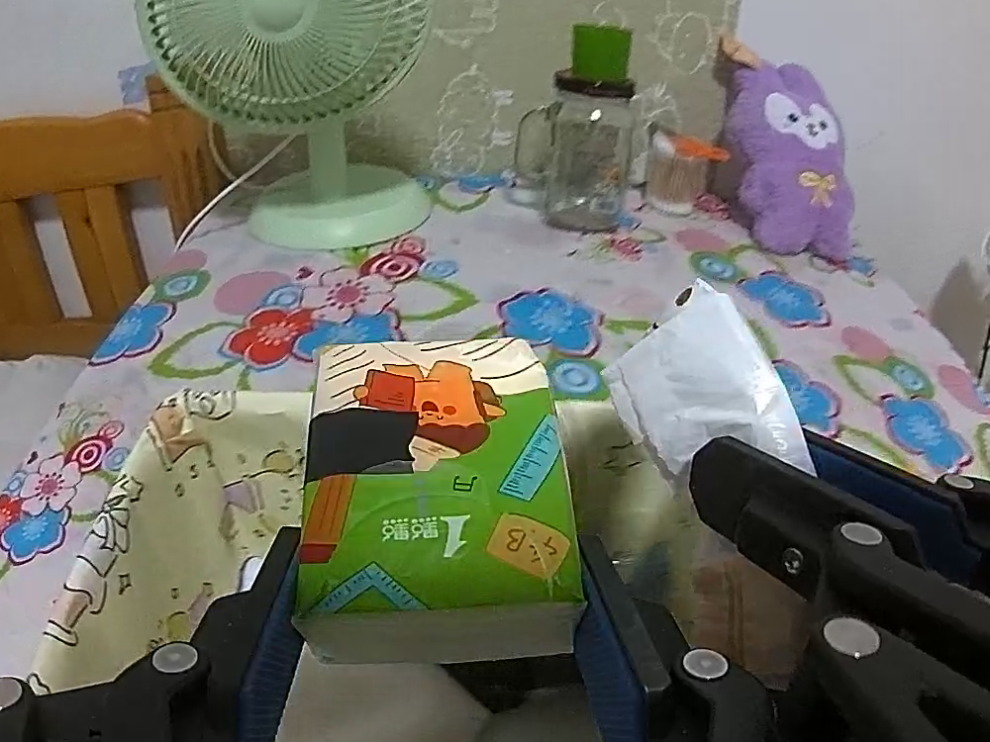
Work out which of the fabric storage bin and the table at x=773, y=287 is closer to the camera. The fabric storage bin
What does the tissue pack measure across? ~2.0 in
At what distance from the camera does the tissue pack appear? ~4.5 in
